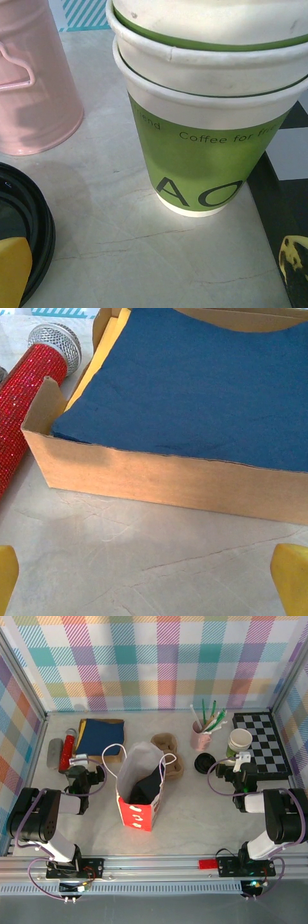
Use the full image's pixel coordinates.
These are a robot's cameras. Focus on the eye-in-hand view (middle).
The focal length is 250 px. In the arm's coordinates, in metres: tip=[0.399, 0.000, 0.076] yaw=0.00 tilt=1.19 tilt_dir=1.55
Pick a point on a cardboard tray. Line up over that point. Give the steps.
Cardboard tray: pixel (196, 482)
Where the gripper would land: (139, 600)
Offset right in the image ≈ 0.032 m
Offset up in the image ≈ 0.052 m
Image right, in the arm's axes = (cos(yaw), sin(yaw)) = (cos(0.00), sin(0.00)) = (1.000, 0.000)
Image up, in the arm's axes = (-sin(yaw), cos(yaw)) = (0.000, 1.000)
Move = offset right × image right + offset up × image up = 0.032 × (1.000, 0.000) + 0.052 × (0.000, 1.000) = (0.032, 0.052) m
Target = tip + move = (0.399, 0.000) + (0.032, 0.052) = (0.431, 0.052) m
Distance to move = √(0.032² + 0.052²) = 0.061 m
Already lined up (within 0.02 m)? 0.061 ≥ 0.02, so no
